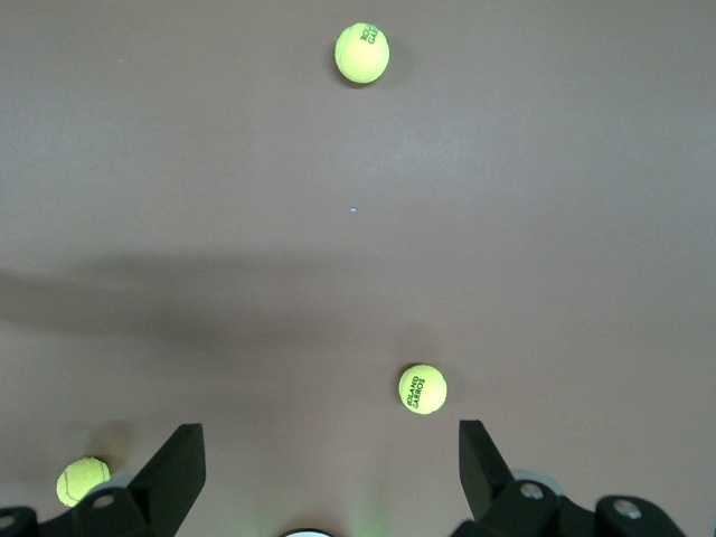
Query: is the tennis ball @ (361, 45) thinner than 15cm across
(yes/no)
Result: Yes
